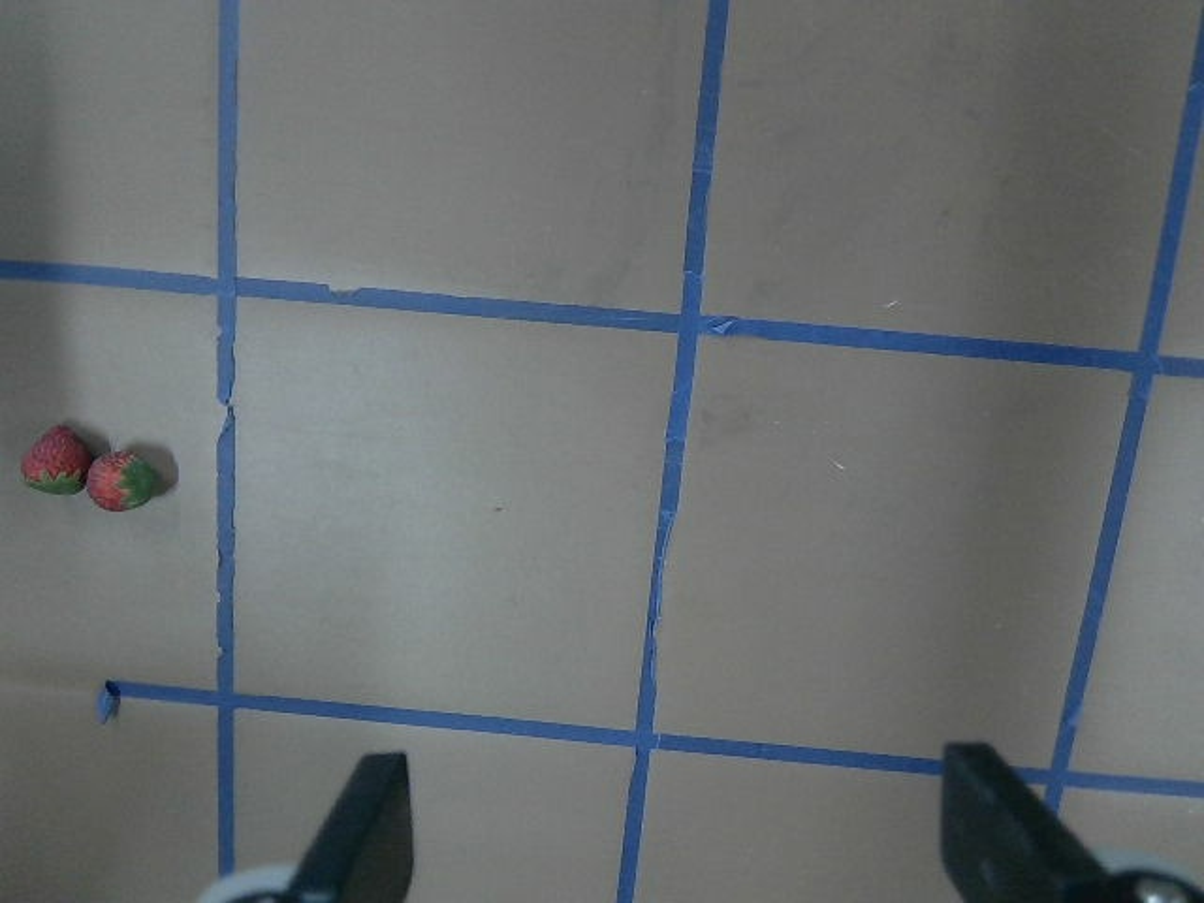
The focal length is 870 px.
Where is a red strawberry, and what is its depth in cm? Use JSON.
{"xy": [57, 461], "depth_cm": 45.7}
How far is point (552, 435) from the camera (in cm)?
47.1
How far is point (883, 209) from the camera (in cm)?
44.2
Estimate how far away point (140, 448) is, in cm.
48.2
